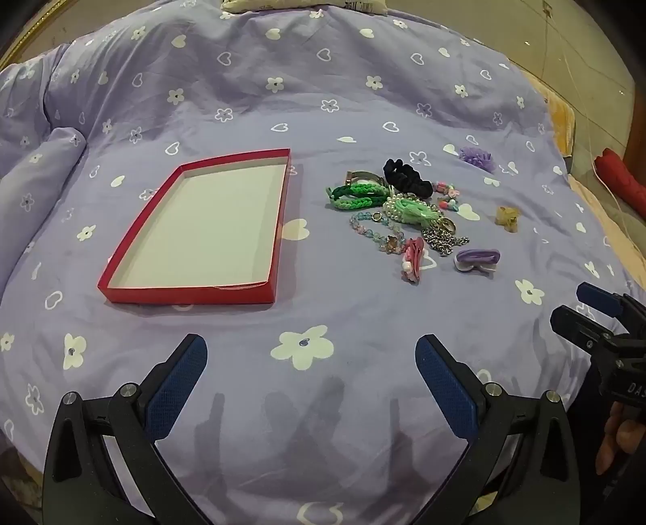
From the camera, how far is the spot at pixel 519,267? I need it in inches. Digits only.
8.7

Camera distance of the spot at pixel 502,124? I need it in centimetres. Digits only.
47.3

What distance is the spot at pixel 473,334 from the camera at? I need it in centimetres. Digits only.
16.7

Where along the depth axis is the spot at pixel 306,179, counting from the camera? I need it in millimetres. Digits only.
361

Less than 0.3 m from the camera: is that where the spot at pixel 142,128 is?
no

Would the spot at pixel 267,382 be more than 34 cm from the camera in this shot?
no

